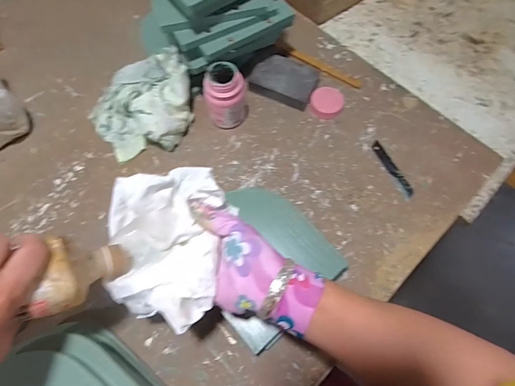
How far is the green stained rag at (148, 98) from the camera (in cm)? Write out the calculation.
Edge pixels: (89, 118), (189, 75)
Physical span across the view: about 15.8 cm
Span in pixels = sqrt((189 - 89)^2 + (118 - 75)^2) = 109 px
Focal length: about 320 px
Depth = focal length * physical span / span in pixels = 320 * 15.8 / 109 = 46.4 cm
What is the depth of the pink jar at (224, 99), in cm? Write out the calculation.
Edge pixels: (224, 61), (224, 129)
Physical span across the view: about 9.8 cm
Span in pixels = 129 - 61 = 68 px
Depth = focal length * physical span / span in pixels = 320 * 9.8 / 68 = 46.1 cm
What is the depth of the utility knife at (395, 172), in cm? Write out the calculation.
Edge pixels: (373, 142), (412, 195)
Physical span across the view: about 9.7 cm
Span in pixels = sqrt((412 - 373)^2 + (195 - 142)^2) = 66 px
Depth = focal length * physical span / span in pixels = 320 * 9.7 / 66 = 47.0 cm
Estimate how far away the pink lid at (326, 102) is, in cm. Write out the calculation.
Edge pixels: (309, 102), (344, 102)
Physical span across the view: about 5.5 cm
Span in pixels = 344 - 309 = 35 px
Depth = focal length * physical span / span in pixels = 320 * 5.5 / 35 = 50.3 cm
